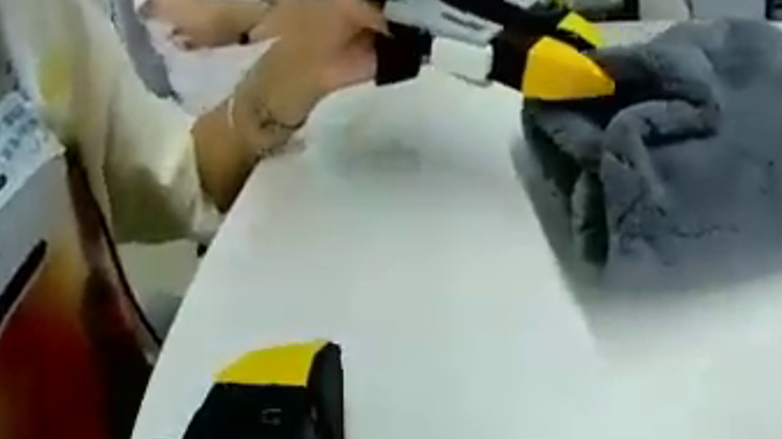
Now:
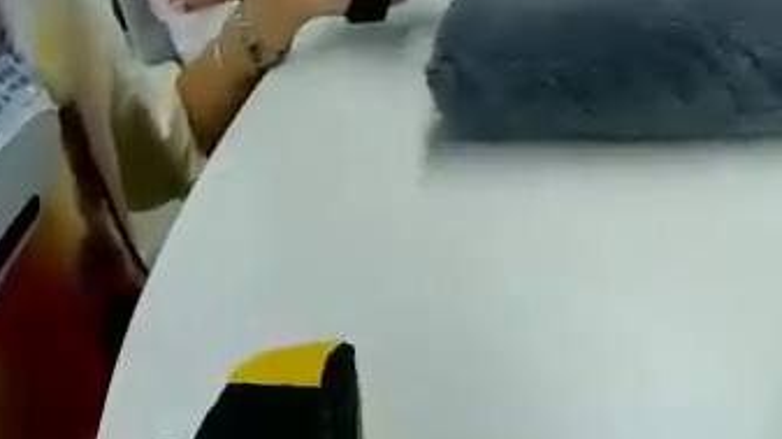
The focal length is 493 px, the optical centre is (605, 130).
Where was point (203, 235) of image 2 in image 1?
[216, 304]
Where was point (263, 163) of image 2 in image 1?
[273, 238]
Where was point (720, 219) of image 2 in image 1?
[706, 330]
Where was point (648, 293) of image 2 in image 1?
[642, 396]
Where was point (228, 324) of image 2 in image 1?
hidden
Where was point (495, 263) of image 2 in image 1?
[505, 363]
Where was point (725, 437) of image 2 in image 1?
out of view
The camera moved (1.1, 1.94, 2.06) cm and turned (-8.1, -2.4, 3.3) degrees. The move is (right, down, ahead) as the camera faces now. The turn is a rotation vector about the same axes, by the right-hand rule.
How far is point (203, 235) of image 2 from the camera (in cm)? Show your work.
Match in image 1: (216, 304)
Lens distortion: too large to triangulate
Depth by eye ≈ 16.3 cm
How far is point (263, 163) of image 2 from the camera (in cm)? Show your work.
Match in image 1: (273, 238)
Lens distortion: too large to triangulate
Depth by eye ≈ 21.3 cm
